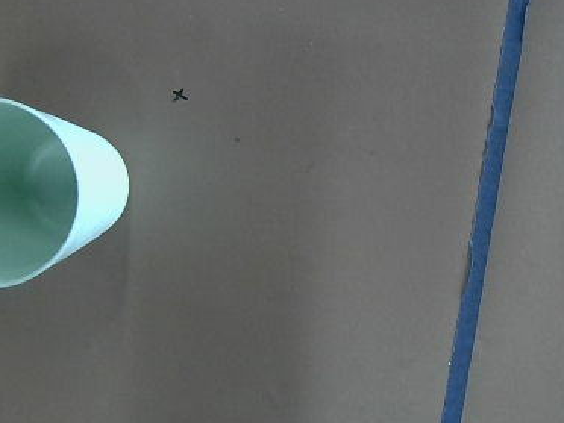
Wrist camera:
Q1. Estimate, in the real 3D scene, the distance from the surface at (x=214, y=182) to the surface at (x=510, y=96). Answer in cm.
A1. The real-world distance between the surface at (x=214, y=182) and the surface at (x=510, y=96) is approximately 15.8 cm.

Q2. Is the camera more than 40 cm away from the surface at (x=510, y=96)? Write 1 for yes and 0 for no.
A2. 0

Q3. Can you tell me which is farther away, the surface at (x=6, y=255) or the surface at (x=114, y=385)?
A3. From the camera's viewpoint, the farther of the surface at (x=6, y=255) and the surface at (x=114, y=385) is the surface at (x=114, y=385).

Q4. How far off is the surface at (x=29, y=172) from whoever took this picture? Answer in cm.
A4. Seen from the camera, the surface at (x=29, y=172) lies at a depth of 37.6 cm.

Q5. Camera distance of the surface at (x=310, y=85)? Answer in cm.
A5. The camera is separated from the surface at (x=310, y=85) by 35.8 cm.

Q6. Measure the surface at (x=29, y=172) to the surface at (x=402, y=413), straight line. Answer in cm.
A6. The estimated distance from the surface at (x=402, y=413) to the surface at (x=29, y=172) is 22.9 cm.

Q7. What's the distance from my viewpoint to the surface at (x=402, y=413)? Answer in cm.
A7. The estimated depth of the surface at (x=402, y=413) from the camera is 36.4 cm.

